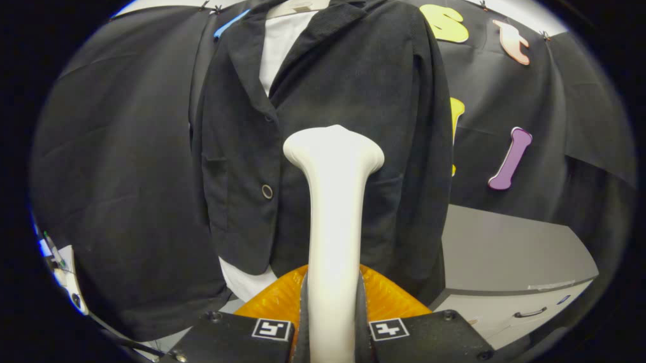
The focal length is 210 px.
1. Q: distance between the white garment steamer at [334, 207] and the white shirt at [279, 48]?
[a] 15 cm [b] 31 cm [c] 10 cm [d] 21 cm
[b] 31 cm
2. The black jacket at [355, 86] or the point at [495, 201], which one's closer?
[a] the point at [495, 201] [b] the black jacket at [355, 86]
[b] the black jacket at [355, 86]
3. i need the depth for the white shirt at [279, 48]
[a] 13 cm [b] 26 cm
[b] 26 cm
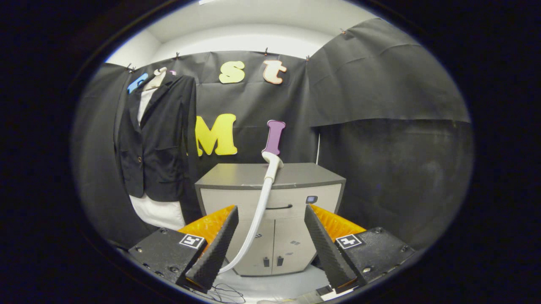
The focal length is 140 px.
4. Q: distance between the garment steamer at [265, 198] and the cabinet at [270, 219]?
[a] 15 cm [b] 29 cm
[a] 15 cm
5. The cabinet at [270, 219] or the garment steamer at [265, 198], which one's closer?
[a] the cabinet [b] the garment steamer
[b] the garment steamer
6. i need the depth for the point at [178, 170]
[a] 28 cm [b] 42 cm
[b] 42 cm
